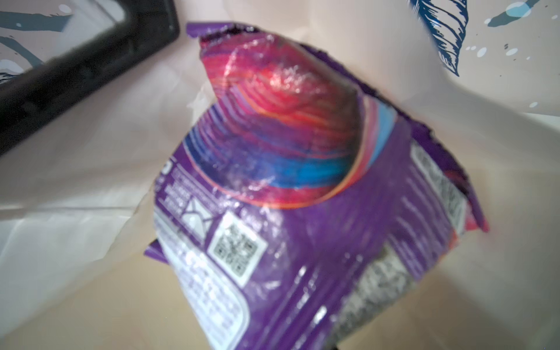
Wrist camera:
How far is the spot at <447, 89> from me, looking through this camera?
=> 16.2 in from the camera.
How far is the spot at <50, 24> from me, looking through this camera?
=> 13.9 in from the camera.
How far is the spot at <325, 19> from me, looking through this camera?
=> 15.9 in from the camera.
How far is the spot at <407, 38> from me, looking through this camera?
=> 14.7 in from the camera.
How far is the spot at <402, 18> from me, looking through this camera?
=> 13.9 in from the camera.
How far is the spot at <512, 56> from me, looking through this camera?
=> 13.1 in from the camera.
